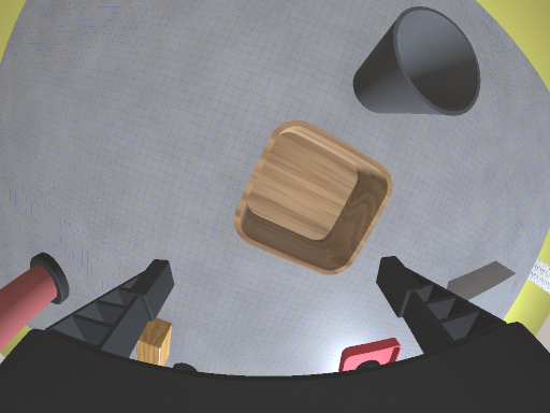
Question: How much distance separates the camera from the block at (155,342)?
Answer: About 0.238 metres from the camera.

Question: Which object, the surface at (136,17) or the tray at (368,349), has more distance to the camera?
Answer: The more distant is the tray at (368,349).

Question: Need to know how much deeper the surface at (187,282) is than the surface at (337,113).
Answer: About 0.042 metres.

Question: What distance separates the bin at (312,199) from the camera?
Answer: About 0.243 metres.

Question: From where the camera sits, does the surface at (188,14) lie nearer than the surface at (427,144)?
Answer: Yes

